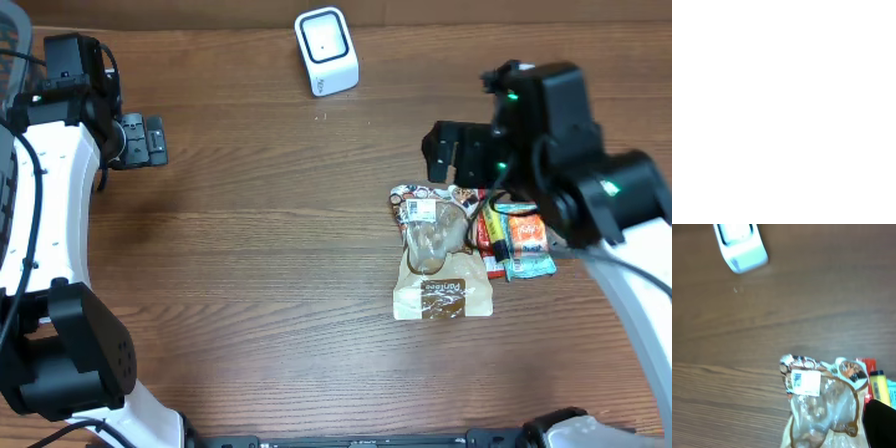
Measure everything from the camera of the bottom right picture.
Relative to the end effector, the white barcode label @ (807, 382) falls on the right.
The white barcode label @ (807, 382) lies ahead of the gripper tips, along the gripper axis, by 20 centimetres.
